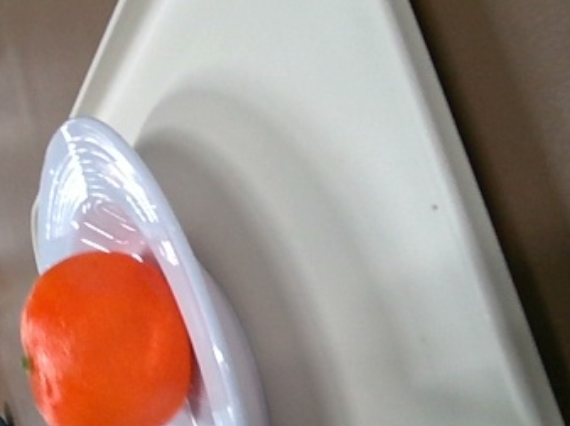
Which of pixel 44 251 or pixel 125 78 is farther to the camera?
pixel 44 251

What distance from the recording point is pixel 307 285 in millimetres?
182

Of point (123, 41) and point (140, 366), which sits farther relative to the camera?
point (123, 41)

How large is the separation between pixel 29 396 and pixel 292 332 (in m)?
0.60

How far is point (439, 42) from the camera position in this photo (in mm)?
137

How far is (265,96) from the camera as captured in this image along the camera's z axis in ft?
0.61

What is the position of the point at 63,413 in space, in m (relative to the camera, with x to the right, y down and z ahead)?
(-0.079, 0.072, 0.224)

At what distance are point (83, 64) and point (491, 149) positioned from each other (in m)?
0.27

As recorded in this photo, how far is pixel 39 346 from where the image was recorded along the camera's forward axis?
226mm

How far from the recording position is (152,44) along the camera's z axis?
24.7cm

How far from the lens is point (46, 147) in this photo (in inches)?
17.46

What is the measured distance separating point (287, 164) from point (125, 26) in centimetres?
10.7

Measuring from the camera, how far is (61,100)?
1.280 feet

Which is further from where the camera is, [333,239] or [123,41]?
[123,41]

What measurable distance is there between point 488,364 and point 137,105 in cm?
18.7

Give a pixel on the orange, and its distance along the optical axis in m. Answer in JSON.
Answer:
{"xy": [107, 349], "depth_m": 0.222}

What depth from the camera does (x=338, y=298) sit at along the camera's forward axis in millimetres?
172

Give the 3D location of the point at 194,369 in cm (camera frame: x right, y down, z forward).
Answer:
(-3.5, 6.1, 24.9)
